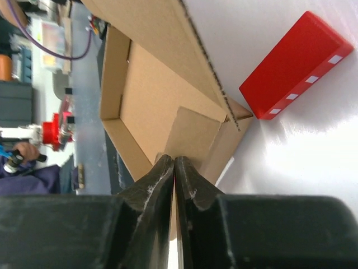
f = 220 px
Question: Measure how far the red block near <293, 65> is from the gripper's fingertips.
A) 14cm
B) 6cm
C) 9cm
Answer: C)

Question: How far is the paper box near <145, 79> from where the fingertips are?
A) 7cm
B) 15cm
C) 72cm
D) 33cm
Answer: B)

